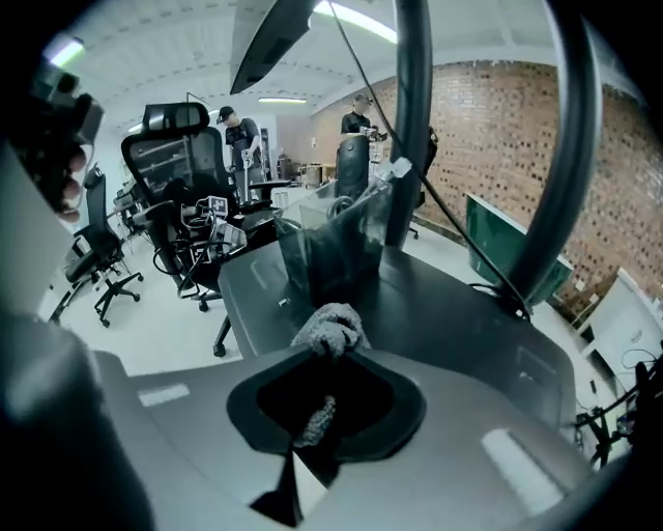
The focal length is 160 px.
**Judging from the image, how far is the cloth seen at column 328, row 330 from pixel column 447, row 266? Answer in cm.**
~172.4 cm.

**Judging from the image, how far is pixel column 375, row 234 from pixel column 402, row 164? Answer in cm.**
~6.8 cm.

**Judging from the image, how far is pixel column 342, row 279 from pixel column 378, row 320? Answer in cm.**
~5.1 cm.

